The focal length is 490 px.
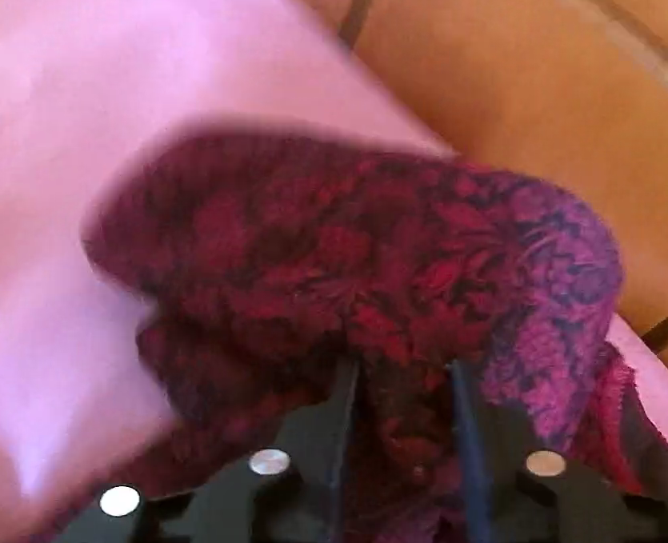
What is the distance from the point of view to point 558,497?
6.7cm

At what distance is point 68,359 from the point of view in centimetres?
17.0

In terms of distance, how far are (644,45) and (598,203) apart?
0.411ft

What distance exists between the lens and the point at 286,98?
1.118ft

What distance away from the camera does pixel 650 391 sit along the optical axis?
0.283 m

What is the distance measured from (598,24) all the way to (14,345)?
0.378 metres

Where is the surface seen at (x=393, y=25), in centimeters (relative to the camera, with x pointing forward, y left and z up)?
(38.3, -4.7, 21.1)

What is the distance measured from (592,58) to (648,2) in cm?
6.0

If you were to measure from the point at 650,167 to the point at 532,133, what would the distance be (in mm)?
95

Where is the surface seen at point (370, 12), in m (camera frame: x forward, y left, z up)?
(0.391, -0.028, 0.229)

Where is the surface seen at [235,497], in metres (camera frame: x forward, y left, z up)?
(0.074, 0.017, -0.037)

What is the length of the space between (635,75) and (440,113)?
0.169 metres

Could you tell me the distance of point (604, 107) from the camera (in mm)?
292

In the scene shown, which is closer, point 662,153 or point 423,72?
point 662,153

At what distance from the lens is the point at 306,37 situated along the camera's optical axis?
1.293 feet

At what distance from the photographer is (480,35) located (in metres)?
0.333

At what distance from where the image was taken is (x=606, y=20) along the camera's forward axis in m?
0.260

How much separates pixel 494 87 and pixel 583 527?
1.151 feet

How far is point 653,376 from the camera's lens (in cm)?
29.1
